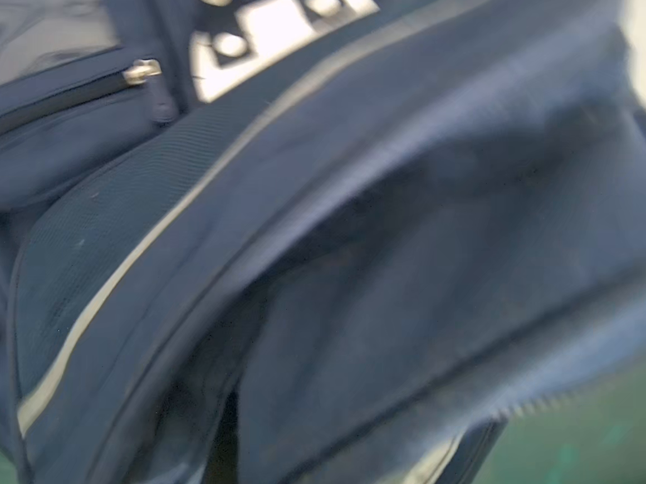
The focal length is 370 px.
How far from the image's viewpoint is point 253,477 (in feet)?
0.23

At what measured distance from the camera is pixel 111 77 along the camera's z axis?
0.17m

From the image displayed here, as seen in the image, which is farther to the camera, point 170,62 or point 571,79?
point 170,62

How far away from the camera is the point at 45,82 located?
16.5 centimetres

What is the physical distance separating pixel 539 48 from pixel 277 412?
2.83 inches

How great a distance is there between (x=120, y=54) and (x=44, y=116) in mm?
50

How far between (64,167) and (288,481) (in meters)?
0.17

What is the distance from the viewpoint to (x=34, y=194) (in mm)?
166

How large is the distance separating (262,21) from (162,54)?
61mm

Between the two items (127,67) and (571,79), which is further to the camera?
(127,67)

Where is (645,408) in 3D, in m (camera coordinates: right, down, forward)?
(0.349, 0.168, 0.509)

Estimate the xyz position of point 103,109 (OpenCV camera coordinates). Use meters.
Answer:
(-0.114, -0.065, 0.173)

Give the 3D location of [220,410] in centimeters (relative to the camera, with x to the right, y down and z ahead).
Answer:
(-2.4, 3.5, 8.6)

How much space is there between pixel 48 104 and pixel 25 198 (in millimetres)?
47

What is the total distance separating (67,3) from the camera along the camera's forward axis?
17.3cm

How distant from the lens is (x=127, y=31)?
0.18 m

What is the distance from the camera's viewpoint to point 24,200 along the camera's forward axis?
0.542 ft

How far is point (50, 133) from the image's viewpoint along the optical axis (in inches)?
6.53

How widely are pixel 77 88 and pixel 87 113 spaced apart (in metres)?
0.01

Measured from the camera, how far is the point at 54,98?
0.17m
